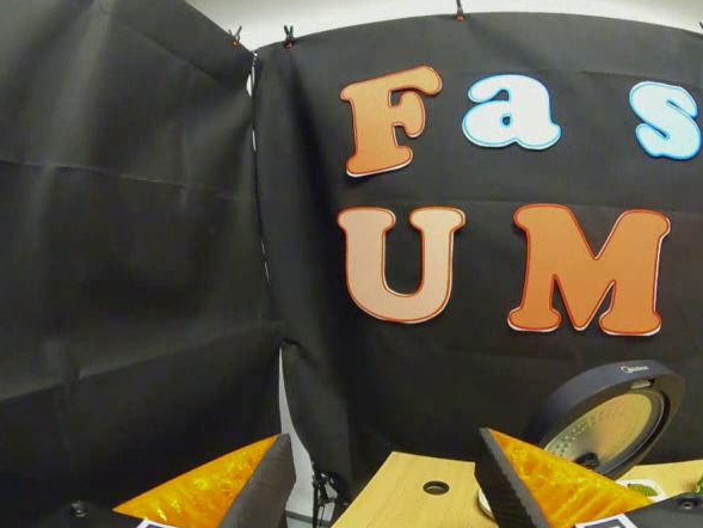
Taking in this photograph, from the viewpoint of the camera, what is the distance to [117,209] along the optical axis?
63.2 centimetres

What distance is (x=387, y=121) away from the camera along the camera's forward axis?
95.7 centimetres

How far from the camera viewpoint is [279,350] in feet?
3.77

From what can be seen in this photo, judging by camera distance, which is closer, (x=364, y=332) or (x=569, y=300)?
(x=569, y=300)

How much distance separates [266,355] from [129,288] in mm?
528

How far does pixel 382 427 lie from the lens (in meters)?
1.06

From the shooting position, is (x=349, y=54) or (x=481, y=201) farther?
(x=349, y=54)

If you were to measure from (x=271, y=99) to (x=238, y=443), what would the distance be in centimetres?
116.1

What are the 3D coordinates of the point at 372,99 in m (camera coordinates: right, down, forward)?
(0.053, -0.518, 0.971)

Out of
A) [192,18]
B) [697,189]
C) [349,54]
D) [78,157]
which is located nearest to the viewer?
[78,157]

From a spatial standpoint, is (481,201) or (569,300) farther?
(481,201)

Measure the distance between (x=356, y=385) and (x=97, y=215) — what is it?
88.4 centimetres

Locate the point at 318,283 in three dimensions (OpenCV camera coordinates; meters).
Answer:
(-0.099, 0.065, 1.116)

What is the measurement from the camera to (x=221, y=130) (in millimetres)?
967

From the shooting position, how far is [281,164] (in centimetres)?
109.9

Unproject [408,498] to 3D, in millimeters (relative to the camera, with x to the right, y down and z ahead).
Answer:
(115, 575, 673)

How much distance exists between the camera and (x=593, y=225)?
737 mm

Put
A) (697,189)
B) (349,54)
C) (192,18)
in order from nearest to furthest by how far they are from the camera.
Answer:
(697,189) < (192,18) < (349,54)

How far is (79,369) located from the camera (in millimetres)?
508

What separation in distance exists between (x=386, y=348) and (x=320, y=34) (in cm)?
113.1

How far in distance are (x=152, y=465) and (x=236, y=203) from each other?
78.8 centimetres

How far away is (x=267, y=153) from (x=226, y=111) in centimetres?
19.9

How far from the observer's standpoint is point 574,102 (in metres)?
0.75
